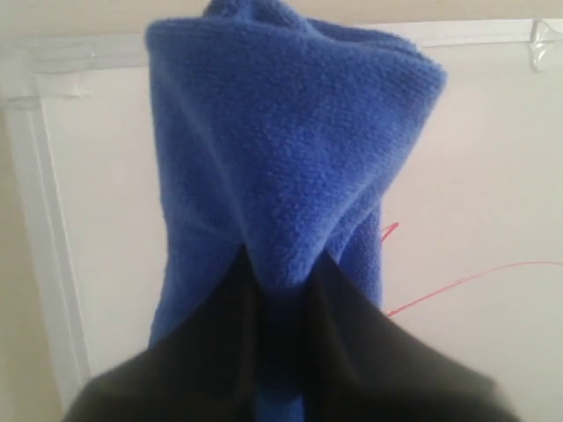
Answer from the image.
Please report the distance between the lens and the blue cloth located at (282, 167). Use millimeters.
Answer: approximately 94 millimeters
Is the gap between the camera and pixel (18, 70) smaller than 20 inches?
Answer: yes
